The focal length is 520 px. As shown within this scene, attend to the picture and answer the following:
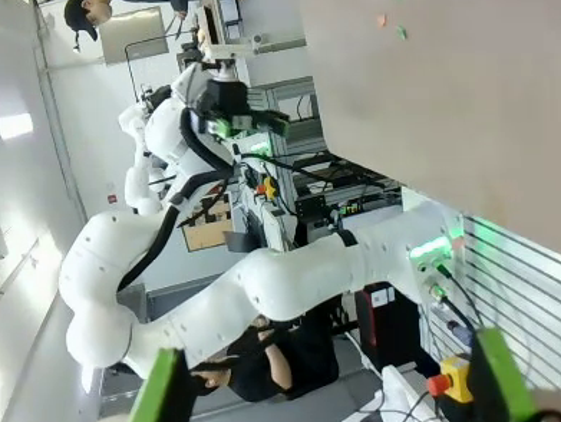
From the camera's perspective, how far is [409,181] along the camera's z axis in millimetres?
741

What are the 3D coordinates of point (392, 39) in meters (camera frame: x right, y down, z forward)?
(0.151, -0.229, 0.666)

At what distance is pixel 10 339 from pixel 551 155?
11.952 feet

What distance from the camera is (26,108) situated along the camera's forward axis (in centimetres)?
497.3

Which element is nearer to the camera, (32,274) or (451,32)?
(451,32)

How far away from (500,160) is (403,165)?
24.3 cm

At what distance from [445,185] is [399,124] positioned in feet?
0.428

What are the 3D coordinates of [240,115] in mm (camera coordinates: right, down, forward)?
(-62, -148, 800)

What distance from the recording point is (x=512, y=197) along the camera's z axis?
1.653 ft

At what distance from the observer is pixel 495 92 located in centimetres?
48.3

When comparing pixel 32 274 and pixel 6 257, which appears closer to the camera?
pixel 6 257

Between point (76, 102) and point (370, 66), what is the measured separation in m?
6.309

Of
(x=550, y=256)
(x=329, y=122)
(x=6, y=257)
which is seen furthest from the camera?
(x=6, y=257)

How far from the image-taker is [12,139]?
4310mm

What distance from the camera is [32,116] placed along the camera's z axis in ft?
16.738

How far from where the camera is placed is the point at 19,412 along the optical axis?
9.874 feet

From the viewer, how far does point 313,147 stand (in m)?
2.304

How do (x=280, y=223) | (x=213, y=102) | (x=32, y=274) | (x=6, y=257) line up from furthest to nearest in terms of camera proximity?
(x=32, y=274), (x=6, y=257), (x=280, y=223), (x=213, y=102)

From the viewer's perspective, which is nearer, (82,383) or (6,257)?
(6,257)

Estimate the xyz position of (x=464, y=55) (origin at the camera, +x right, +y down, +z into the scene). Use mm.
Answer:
(196, -164, 516)

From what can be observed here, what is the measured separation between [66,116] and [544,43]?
670.4 cm

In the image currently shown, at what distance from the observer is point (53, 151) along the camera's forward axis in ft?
19.161

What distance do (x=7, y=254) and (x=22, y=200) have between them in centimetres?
99.0
